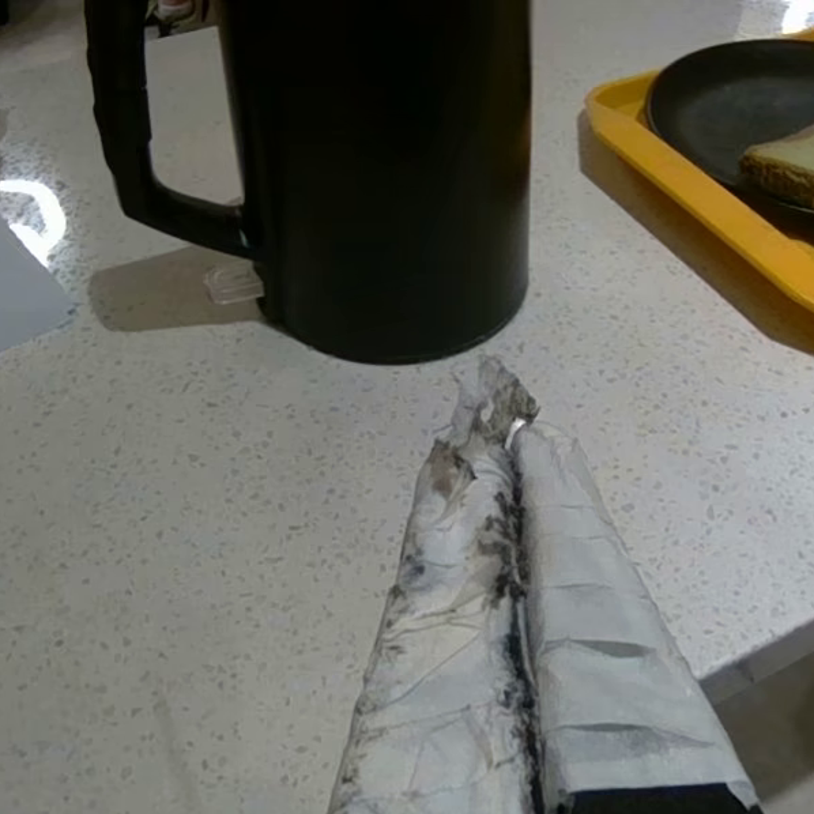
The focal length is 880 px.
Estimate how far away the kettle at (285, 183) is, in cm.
37.7
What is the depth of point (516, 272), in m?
0.43
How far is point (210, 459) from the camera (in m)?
0.39
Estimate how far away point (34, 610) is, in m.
0.34
